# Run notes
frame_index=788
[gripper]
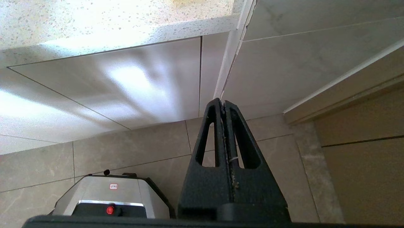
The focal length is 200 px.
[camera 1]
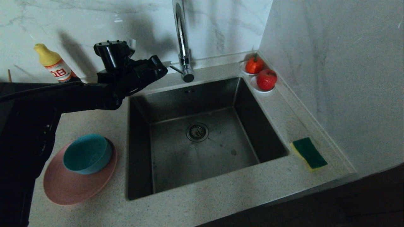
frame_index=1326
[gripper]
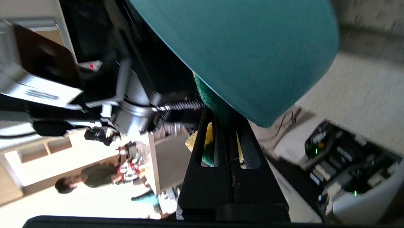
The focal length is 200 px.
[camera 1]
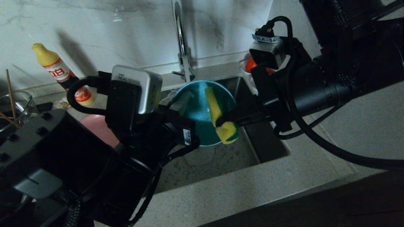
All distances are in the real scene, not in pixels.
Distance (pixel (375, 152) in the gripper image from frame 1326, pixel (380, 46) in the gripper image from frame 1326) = 90.7 cm
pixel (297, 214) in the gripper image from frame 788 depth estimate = 126.1 cm
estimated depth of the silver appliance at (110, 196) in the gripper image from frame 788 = 89.2 cm
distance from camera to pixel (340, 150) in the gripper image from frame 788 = 115.4 cm
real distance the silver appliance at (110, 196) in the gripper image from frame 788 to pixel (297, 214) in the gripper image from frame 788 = 109.5 cm
